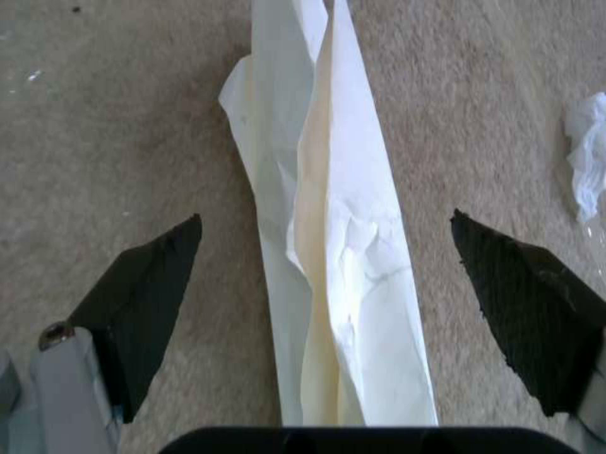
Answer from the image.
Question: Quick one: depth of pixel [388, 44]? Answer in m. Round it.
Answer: About 0.23 m.

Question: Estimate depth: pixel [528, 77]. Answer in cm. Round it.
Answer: Somewhere near 30 cm.

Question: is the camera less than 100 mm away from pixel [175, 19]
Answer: No.

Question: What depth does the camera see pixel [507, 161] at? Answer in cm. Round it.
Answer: It's 27 cm away.

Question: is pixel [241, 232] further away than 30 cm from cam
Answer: No.

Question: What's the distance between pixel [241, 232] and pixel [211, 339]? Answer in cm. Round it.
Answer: Around 4 cm.

